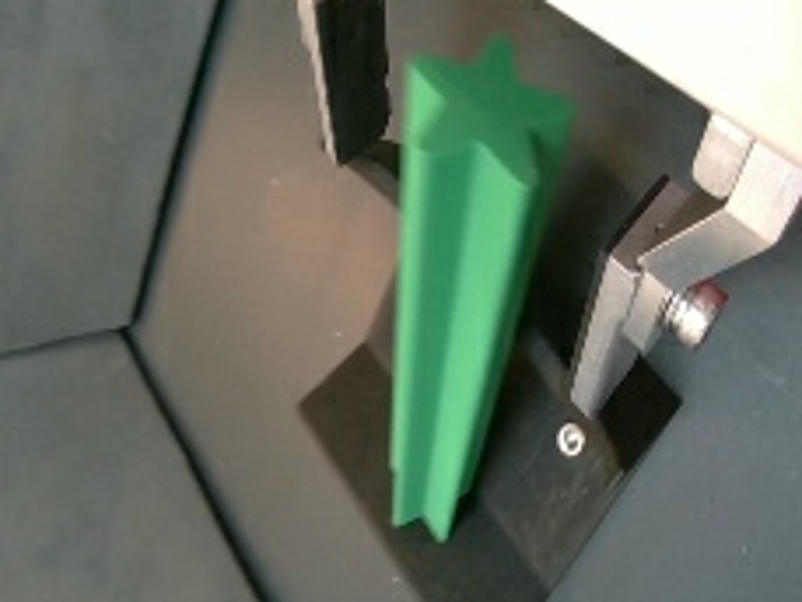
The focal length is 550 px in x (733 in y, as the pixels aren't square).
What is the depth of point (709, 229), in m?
0.094
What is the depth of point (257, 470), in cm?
32.7
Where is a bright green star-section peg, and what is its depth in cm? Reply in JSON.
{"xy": [485, 148], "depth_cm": 10.3}
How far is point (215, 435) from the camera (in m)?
0.347
